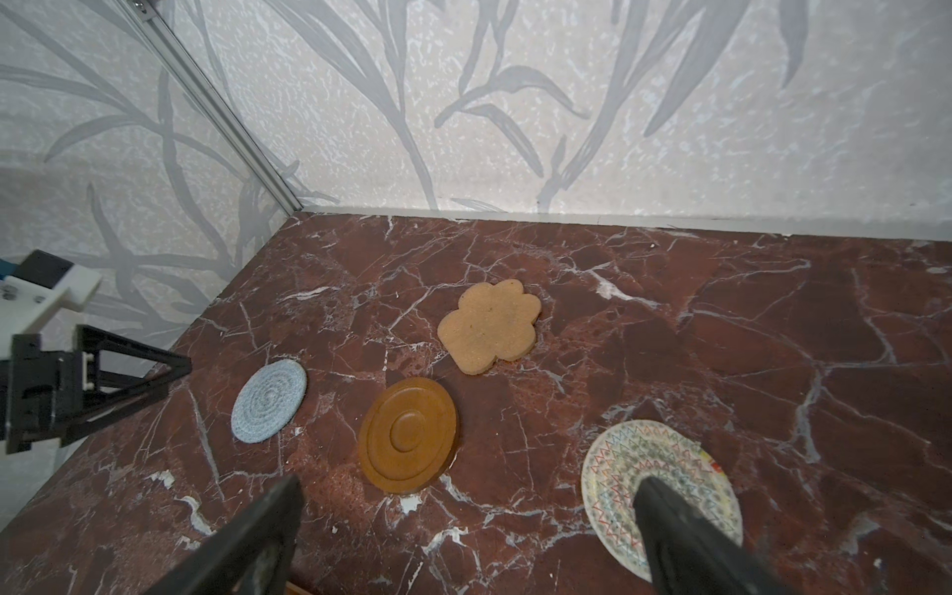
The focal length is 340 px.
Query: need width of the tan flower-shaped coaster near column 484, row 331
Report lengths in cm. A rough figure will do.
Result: Best guess: 12 cm.
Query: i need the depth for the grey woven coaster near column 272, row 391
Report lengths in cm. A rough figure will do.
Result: Roughly 44 cm.
